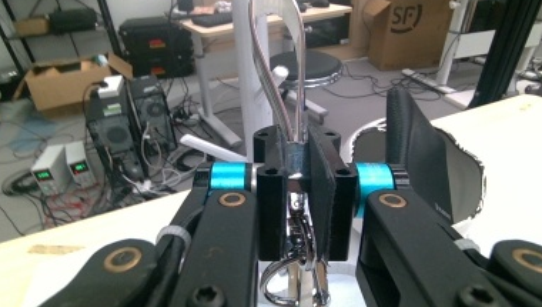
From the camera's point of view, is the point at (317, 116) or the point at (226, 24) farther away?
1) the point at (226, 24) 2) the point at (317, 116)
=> 2
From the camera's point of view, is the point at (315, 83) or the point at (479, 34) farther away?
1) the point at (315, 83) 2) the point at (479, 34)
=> 2
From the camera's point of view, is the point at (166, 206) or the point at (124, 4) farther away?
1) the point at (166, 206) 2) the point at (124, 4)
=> 2
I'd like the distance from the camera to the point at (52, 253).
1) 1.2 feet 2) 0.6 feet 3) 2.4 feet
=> 1
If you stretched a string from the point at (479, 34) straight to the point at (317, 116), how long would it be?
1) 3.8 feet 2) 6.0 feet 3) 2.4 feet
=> 1
